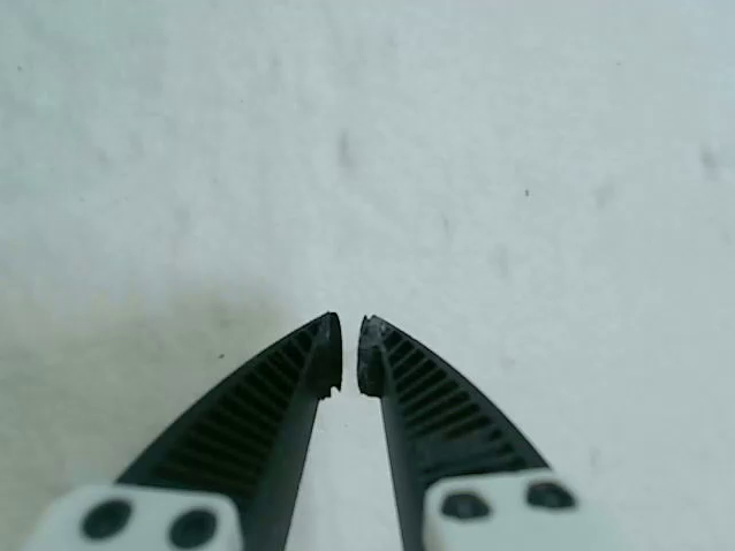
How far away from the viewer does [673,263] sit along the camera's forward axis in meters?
0.201

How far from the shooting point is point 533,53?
7.54 inches

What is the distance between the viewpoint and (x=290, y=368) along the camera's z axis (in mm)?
111

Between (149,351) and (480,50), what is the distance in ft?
0.479

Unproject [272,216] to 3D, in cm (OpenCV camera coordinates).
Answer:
(-2.8, -1.7, 15.1)

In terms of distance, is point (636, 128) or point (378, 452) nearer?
point (378, 452)

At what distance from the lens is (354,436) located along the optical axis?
0.493ft

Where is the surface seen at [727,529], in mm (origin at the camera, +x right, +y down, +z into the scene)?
(132, 93, 193)

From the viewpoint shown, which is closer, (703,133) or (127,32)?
(127,32)

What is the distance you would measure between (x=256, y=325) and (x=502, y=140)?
106 millimetres

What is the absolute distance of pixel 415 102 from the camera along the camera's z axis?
0.172 meters

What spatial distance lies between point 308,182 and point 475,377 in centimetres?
8.0

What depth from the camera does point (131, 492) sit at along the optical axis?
0.240 ft

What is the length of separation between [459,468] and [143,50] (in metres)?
0.135

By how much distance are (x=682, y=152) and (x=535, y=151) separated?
7.1cm

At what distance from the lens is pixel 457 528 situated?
0.070m

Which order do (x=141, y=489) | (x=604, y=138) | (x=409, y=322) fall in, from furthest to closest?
(x=604, y=138), (x=409, y=322), (x=141, y=489)

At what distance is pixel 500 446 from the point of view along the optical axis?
0.285 ft

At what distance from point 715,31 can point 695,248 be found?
10.2 cm

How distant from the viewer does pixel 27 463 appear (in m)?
0.123

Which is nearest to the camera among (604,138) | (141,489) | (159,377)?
(141,489)

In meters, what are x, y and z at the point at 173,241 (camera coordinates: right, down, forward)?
(-0.052, -0.009, 0.141)
